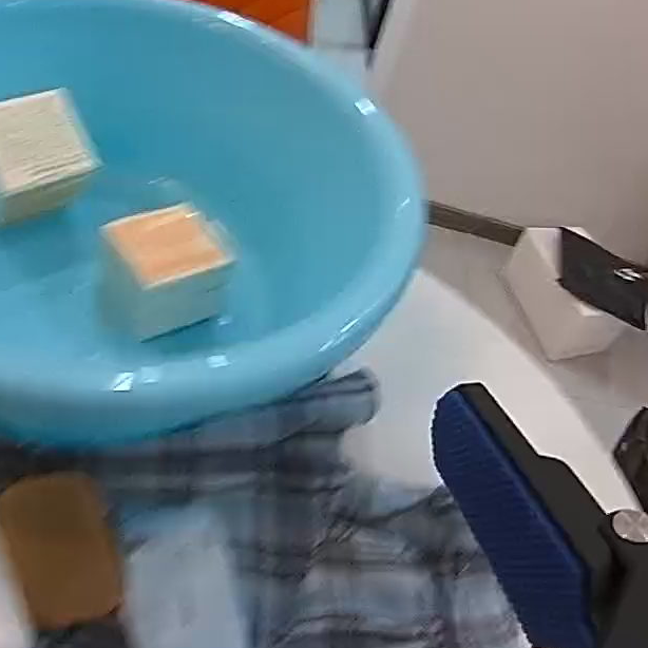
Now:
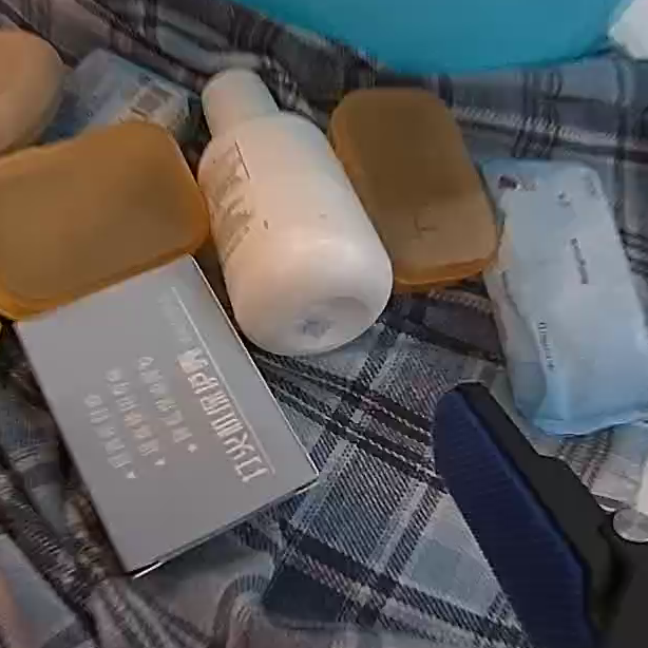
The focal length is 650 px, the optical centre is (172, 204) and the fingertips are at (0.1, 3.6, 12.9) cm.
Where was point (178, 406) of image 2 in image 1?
out of view
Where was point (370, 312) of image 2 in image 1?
out of view
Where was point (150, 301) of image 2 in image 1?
out of view
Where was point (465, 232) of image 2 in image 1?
[96, 592]
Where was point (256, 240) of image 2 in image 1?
out of view
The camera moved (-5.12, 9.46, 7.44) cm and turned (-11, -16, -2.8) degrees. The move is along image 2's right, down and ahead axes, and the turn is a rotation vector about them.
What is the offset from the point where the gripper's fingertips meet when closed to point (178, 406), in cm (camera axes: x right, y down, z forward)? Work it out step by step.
In image 1: out of view, so can't triangulate
Estimated depth ≈ 13.6 cm
Right of the camera ≈ 0.1 cm
Down from the camera ≈ 4.4 cm
Offset = (right, down, depth) − fingertips = (0.1, 4.4, 13.6) − (0.1, 3.6, 12.9) = (0.0, 0.8, 0.7) cm
Is that point where the fingertips would close? yes
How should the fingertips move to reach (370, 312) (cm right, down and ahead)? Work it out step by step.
In image 1: out of view, so can't triangulate
Estimated depth ≈ 14.5 cm
Right of the camera ≈ 4.6 cm
Down from the camera ≈ 2.5 cm
Offset = (right, down, depth) − fingertips = (4.6, 2.5, 14.5) − (0.1, 3.6, 12.9) = (4.5, -1.1, 1.6) cm
Is that point where the fingertips would close? no
